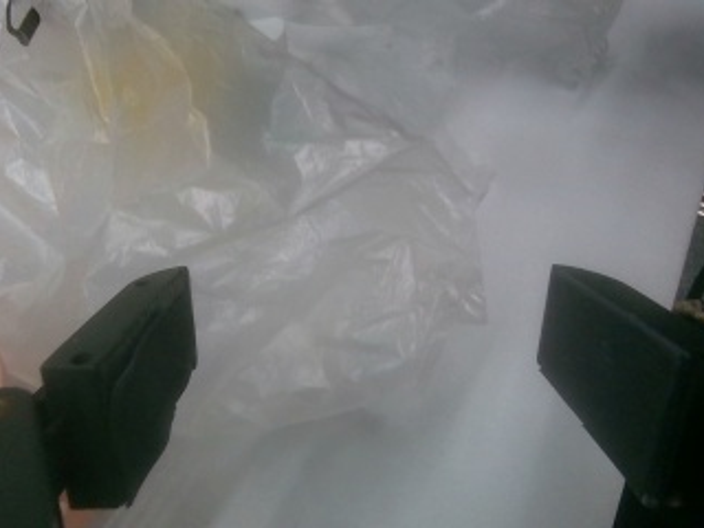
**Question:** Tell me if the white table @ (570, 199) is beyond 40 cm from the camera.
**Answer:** no

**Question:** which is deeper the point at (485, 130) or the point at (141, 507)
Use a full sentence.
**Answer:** Of the pair the point at (485, 130) and the point at (141, 507), the one farther out is the point at (485, 130).

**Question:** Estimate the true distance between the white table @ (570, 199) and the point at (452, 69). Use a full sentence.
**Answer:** Between the white table @ (570, 199) and the point at (452, 69), the distance is 11.9 cm.

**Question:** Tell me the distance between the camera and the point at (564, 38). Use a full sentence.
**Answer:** The camera is separated from the point at (564, 38) by 32.3 cm.

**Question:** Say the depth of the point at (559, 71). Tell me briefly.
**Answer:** The depth at the point at (559, 71) is 30.0 cm.

